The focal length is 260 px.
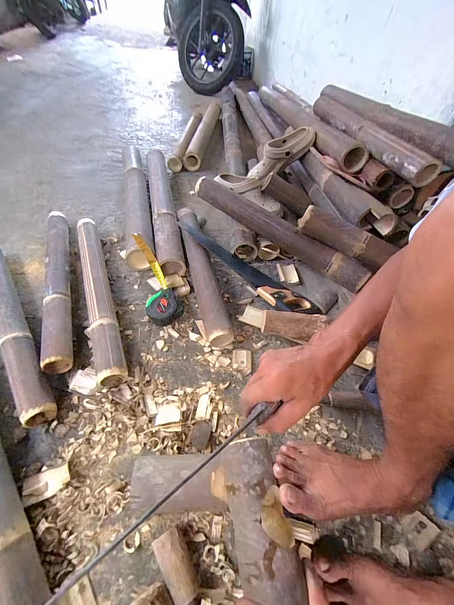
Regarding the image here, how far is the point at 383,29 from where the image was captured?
84.1 cm

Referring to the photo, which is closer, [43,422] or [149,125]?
[43,422]

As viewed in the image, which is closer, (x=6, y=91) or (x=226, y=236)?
(x=226, y=236)

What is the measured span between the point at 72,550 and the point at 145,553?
106 millimetres

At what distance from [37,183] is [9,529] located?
102.3cm

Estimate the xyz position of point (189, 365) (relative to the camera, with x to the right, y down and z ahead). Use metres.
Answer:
(-0.082, 0.138, 0.577)

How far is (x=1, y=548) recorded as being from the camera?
1.107 feet

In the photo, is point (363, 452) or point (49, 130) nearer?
point (363, 452)

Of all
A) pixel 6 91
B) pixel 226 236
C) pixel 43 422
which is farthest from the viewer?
pixel 6 91

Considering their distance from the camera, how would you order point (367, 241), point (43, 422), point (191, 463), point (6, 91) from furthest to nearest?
point (6, 91)
point (367, 241)
point (43, 422)
point (191, 463)

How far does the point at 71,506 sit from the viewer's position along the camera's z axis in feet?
1.354

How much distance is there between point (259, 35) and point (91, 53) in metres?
1.295

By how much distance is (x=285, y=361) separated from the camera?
0.310m

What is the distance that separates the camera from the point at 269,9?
145.9 cm

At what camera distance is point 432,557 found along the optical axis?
404 mm

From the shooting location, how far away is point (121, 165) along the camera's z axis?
3.511 feet

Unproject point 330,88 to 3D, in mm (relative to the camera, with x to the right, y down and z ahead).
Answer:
(350, -720, 884)

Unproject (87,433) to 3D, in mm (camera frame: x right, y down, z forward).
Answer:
(-257, 241, 482)

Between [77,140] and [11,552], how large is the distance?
1.370 metres

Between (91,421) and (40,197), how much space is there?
2.681 feet

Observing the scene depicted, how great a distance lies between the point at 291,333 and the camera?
0.566 m

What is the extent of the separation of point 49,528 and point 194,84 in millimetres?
2417

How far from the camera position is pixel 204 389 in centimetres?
54.5
